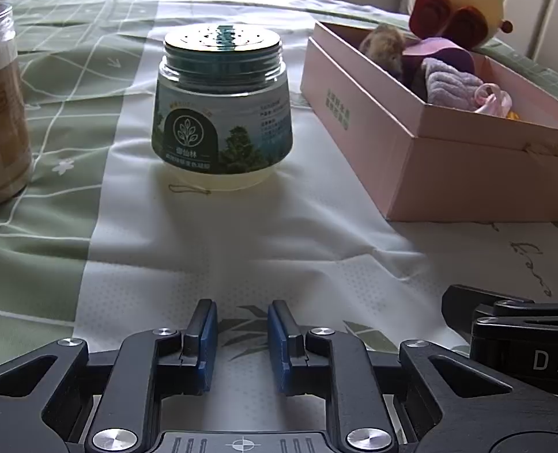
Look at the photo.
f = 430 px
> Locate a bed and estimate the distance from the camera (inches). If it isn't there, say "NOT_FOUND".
NOT_FOUND
